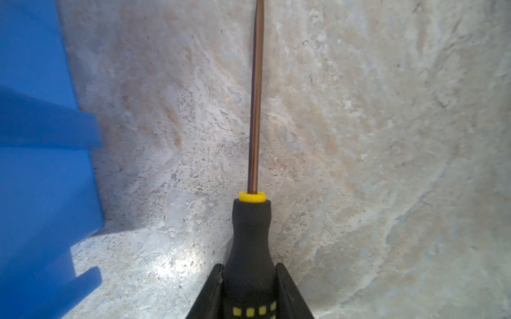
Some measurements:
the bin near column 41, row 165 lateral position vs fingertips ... 8 cm left.
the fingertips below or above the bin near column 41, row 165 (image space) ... Below.
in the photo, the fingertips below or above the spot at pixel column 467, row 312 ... Above.
